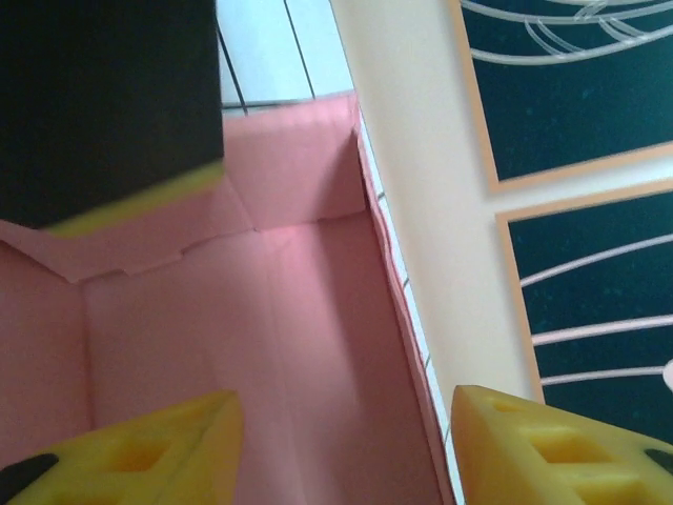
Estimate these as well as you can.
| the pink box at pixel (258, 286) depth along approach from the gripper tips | 5 cm |
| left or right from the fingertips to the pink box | Left |
